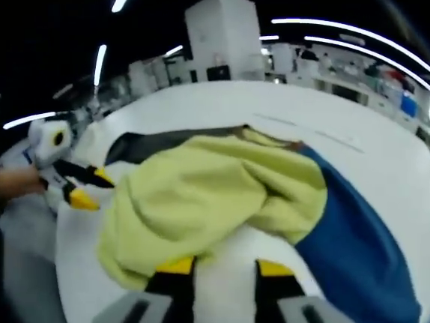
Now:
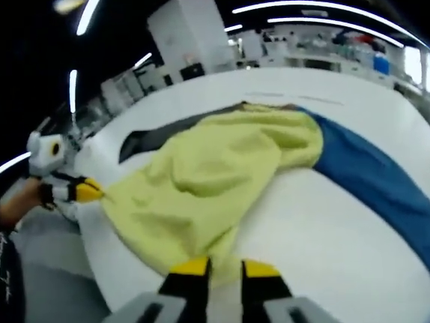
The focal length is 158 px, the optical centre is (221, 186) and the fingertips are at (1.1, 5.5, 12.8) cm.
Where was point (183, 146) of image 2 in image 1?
[160, 168]
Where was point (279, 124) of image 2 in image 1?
[270, 167]
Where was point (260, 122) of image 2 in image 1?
[250, 159]
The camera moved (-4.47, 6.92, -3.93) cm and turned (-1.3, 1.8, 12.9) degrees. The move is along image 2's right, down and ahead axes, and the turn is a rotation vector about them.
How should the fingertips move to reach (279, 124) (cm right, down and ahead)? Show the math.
Match in image 1: (270, 167)
Lens distortion: too large to triangulate
Estimated depth ≈ 24.9 cm
Right of the camera ≈ 10.1 cm
Down from the camera ≈ -11.0 cm
From the fingertips = (right, down, depth) − fingertips = (10.1, -11.0, 24.9) − (1.1, 5.5, 12.8) = (9.0, -16.5, 12.1) cm
If I closed now, would that point be between the fingertips? no
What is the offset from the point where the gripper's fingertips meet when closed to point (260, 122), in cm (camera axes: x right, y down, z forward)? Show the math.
Match in image 1: (250, 159)
Lens distortion: too large to triangulate
Estimated depth ≈ 27.0 cm
Right of the camera ≈ 7.2 cm
Down from the camera ≈ -11.9 cm
From the fingertips = (right, down, depth) − fingertips = (7.2, -11.9, 27.0) − (1.1, 5.5, 12.8) = (6.1, -17.4, 14.2) cm
If I closed now, would that point be between the fingertips? no
